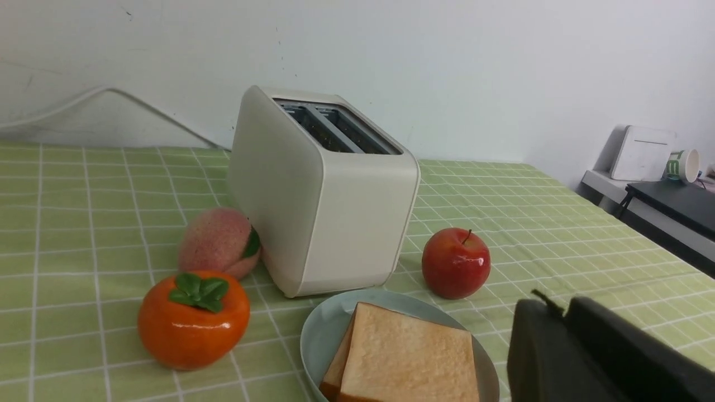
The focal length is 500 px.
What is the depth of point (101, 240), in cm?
51.5
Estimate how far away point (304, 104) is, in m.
0.561
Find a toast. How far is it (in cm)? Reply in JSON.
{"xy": [410, 355], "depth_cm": 43.7}
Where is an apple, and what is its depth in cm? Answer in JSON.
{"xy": [455, 254], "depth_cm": 55.2}
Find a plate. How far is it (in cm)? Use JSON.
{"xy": [328, 319], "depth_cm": 49.4}
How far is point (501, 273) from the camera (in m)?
0.670
